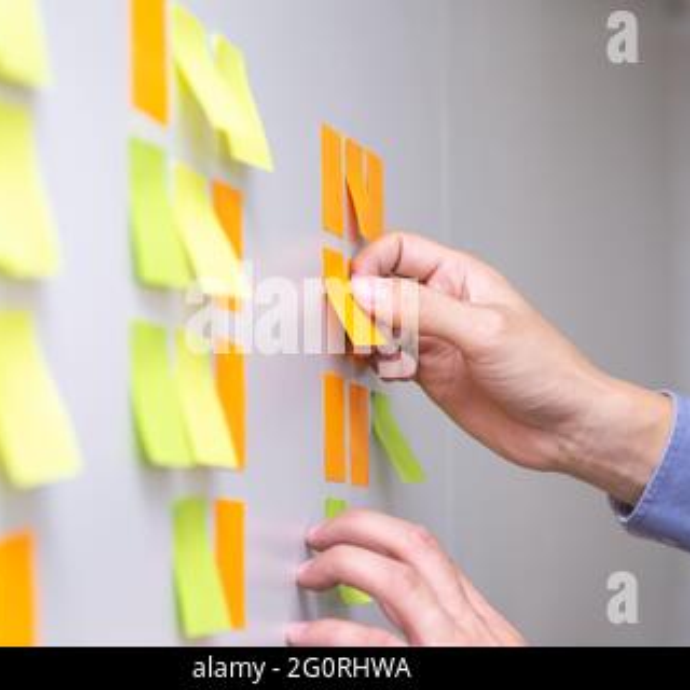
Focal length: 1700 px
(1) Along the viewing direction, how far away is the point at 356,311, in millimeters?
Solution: ~1053 mm.
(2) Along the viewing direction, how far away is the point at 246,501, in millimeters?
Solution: ~943 mm.
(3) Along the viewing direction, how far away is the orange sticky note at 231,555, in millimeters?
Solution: ~922 mm.
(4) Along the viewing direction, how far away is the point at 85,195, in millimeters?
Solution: ~812 mm.
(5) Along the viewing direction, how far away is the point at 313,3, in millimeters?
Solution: ~1053 mm.
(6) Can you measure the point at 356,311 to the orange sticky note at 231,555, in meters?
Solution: ~0.201 m.
